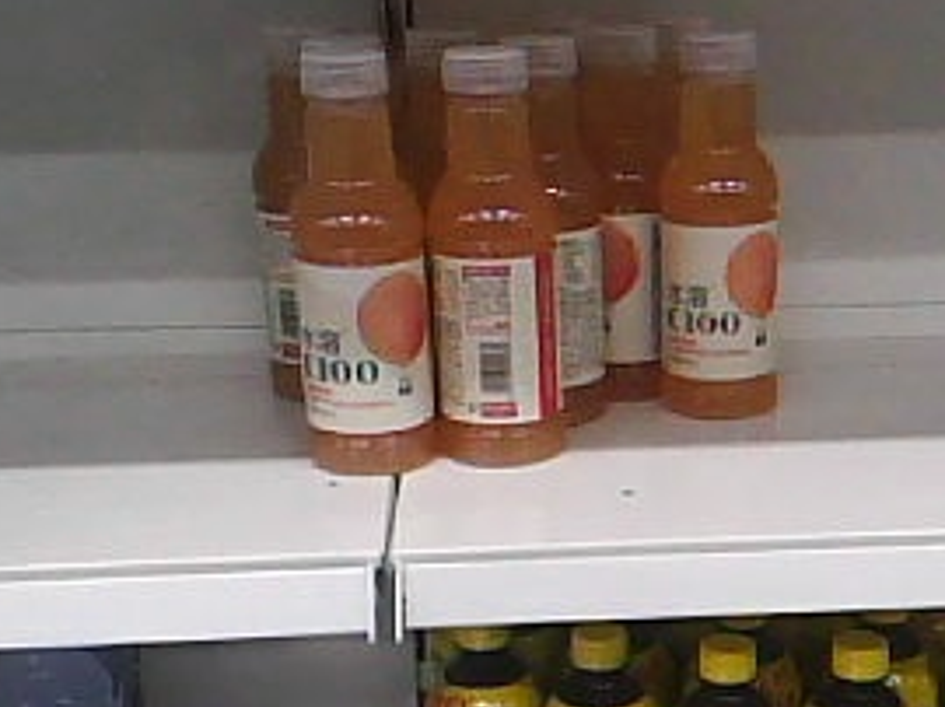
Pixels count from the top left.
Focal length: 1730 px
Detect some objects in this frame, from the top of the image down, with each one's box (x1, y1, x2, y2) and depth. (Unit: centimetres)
- orange sauce bottle: [581, 24, 668, 402]; 91.2 cm
- orange sauce bottle: [662, 32, 780, 420]; 89.1 cm
- orange sauce bottle: [508, 35, 606, 424]; 86.2 cm
- orange sauce bottle: [290, 38, 438, 476]; 83.5 cm
- orange sauce bottle: [427, 46, 564, 466]; 82.0 cm

